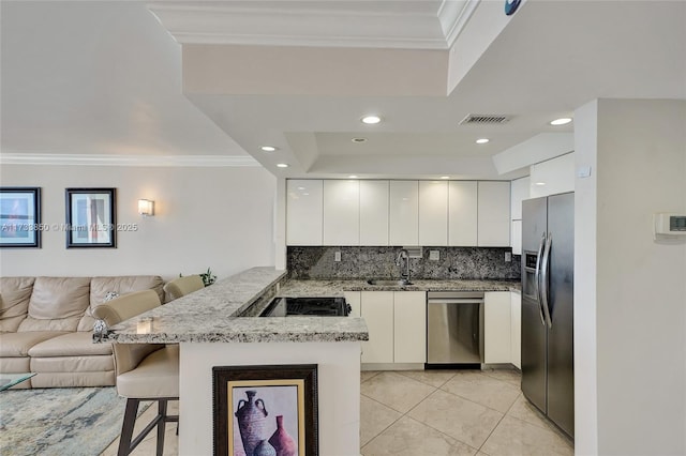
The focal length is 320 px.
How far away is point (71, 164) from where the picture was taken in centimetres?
391

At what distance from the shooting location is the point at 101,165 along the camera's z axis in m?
3.92

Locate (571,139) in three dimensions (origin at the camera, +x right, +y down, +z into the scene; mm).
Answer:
(1741, -673, 2439)

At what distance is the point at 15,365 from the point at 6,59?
2862mm

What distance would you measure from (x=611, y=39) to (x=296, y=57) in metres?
1.14

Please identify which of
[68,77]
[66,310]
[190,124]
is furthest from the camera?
[66,310]

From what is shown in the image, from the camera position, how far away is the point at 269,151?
8.06 ft

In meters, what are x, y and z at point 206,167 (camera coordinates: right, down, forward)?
(-1.70, -0.75, 4.00)

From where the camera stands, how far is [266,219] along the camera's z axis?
4.05m

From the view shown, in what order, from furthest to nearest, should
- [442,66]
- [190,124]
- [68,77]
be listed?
[190,124], [68,77], [442,66]

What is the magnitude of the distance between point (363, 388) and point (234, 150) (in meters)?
2.90

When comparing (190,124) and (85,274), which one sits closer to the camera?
(190,124)

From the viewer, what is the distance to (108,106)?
241cm

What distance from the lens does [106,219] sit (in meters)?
3.92

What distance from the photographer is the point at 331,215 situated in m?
3.75

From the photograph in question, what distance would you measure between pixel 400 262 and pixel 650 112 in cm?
276

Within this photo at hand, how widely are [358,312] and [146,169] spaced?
3.10m

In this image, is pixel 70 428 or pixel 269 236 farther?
pixel 269 236

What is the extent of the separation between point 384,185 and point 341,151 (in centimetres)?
73

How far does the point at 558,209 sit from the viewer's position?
2.31m

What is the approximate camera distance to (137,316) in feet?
5.52

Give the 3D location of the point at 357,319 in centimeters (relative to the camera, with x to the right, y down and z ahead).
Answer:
(8, 48, 169)
